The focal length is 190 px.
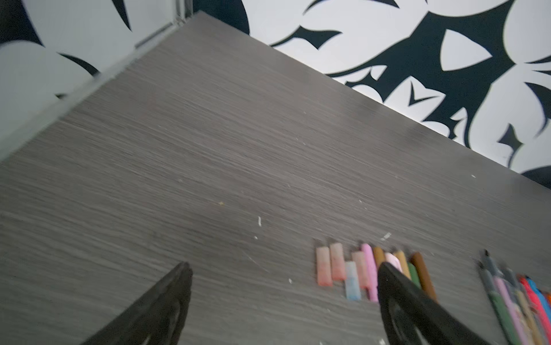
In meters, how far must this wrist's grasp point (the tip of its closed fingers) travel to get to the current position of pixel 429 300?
0.06

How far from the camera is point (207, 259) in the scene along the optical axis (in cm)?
19.3

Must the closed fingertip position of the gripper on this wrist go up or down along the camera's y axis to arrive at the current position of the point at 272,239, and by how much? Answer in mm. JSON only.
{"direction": "down", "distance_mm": 31}

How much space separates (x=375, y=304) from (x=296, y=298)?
10.0cm

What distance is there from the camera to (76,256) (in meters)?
0.16

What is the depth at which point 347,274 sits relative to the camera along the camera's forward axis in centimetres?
22.6

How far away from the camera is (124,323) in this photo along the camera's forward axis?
0.06 meters

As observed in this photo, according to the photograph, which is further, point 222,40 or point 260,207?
point 222,40

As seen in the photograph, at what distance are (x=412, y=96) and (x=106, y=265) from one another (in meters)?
0.65

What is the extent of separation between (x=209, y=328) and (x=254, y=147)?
0.20 meters

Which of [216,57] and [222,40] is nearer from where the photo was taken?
[216,57]

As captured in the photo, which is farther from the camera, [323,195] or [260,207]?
[323,195]

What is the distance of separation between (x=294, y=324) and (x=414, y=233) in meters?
0.23

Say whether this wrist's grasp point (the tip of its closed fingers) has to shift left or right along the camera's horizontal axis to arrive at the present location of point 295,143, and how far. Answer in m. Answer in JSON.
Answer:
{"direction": "right", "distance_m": 0.022}

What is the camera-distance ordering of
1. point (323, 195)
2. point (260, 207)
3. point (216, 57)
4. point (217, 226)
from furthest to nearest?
1. point (216, 57)
2. point (323, 195)
3. point (260, 207)
4. point (217, 226)

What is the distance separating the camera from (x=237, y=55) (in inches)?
15.66

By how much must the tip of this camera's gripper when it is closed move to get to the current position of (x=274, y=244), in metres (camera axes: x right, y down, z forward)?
(-0.008, 0.035, 0.128)

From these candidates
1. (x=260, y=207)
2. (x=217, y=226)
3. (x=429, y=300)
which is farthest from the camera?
(x=260, y=207)

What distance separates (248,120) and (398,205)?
0.923 ft

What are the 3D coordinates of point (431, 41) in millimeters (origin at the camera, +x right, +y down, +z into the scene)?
(322, -249, 416)

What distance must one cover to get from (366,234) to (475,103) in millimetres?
490

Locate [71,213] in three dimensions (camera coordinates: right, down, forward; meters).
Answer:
(-0.194, 0.042, 0.176)

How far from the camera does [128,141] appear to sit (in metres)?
0.23

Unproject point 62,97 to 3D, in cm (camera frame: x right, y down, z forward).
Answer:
(-31.8, -9.0, 27.8)

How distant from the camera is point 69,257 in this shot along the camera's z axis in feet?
0.53

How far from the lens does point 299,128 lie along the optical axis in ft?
1.13

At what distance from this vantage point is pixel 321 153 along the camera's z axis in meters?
0.33
